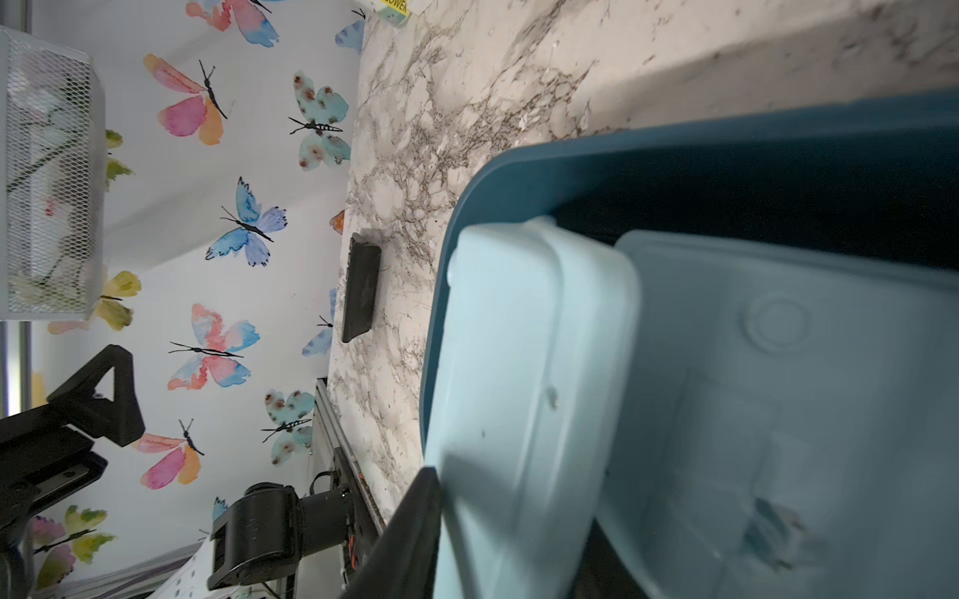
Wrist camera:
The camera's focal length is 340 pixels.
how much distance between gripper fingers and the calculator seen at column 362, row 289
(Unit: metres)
0.365
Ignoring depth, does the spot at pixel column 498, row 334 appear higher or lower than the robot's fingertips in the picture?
higher
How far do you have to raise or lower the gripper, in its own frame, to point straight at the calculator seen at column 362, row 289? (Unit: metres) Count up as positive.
-0.091
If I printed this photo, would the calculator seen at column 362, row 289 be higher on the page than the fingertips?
yes
